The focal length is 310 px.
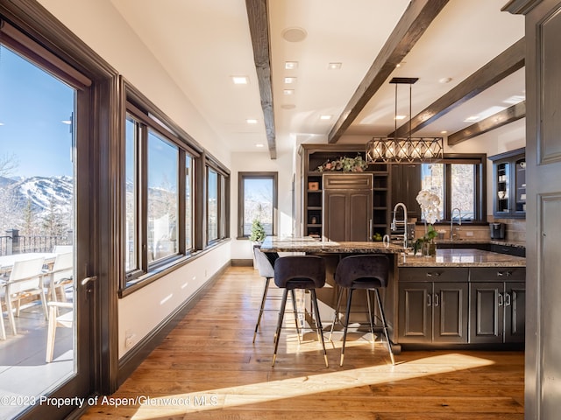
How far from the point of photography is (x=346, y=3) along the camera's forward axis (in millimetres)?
2297

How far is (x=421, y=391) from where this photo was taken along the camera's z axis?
2377 mm

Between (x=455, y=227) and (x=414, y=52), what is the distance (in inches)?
159

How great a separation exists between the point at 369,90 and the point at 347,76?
29 cm

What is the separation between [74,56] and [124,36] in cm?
70

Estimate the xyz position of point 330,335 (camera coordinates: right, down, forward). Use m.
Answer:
(0.52, 1.31, 3.26)

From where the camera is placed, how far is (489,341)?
3.00m

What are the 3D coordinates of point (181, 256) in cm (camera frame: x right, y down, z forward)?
(-131, 62, 417)

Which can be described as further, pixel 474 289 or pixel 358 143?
pixel 358 143

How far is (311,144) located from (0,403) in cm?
509

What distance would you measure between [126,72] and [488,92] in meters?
4.21

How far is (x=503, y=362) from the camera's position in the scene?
2824 millimetres

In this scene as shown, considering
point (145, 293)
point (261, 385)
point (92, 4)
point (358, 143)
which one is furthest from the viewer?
point (358, 143)

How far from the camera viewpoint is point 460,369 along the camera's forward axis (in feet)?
8.84

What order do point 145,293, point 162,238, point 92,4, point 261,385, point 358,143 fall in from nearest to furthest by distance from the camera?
point 92,4, point 261,385, point 145,293, point 162,238, point 358,143

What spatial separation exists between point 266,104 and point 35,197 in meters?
2.76

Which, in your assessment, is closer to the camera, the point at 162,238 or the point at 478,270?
the point at 478,270

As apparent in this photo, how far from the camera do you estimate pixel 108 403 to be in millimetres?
2207

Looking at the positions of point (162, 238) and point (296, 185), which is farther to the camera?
point (296, 185)

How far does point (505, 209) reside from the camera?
5.41 metres

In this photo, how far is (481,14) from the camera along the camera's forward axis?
242cm

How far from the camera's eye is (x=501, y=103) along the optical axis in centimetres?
445

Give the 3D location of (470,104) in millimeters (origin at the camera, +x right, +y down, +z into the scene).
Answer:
(2705, -1505, 4477)
